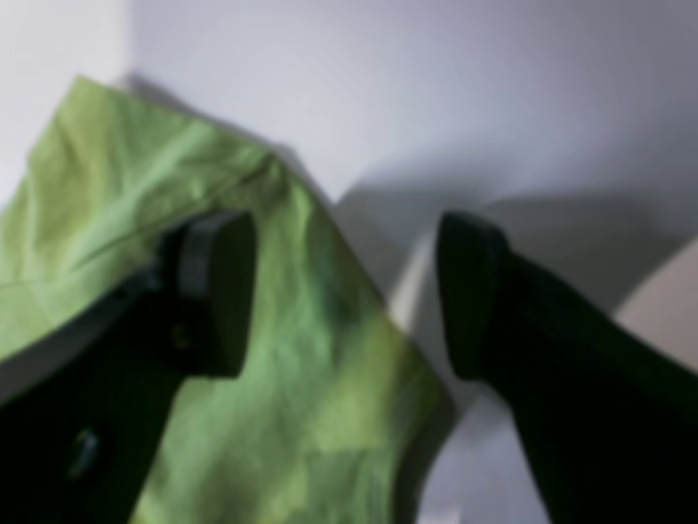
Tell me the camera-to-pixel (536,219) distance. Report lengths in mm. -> 130 mm
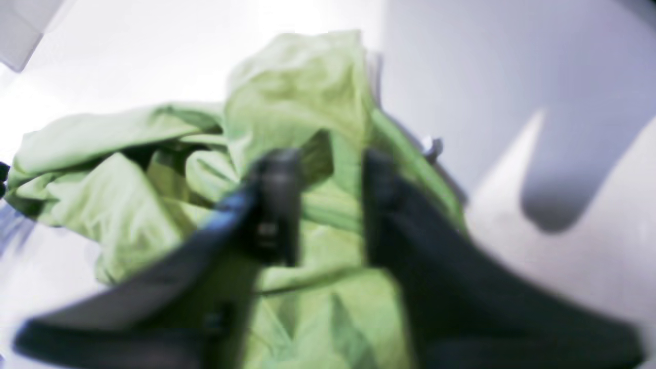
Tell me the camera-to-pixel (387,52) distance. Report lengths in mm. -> 264 mm
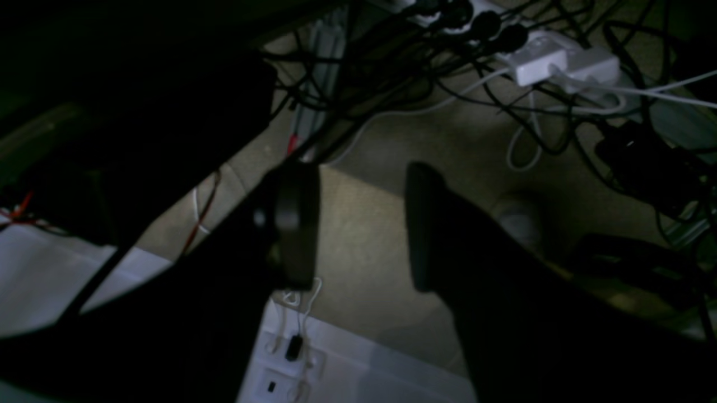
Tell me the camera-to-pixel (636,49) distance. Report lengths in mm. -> 402 mm
